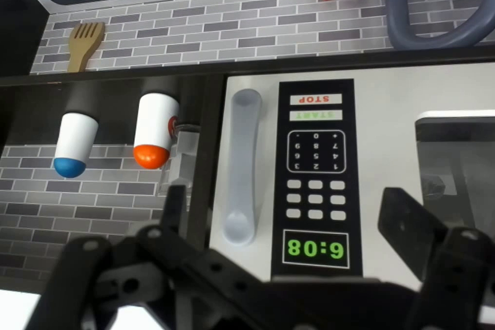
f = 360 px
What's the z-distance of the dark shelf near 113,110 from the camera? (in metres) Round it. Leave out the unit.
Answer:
0.32
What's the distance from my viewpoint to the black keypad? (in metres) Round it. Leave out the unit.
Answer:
0.22
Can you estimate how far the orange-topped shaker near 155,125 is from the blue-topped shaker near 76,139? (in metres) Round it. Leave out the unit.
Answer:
0.10
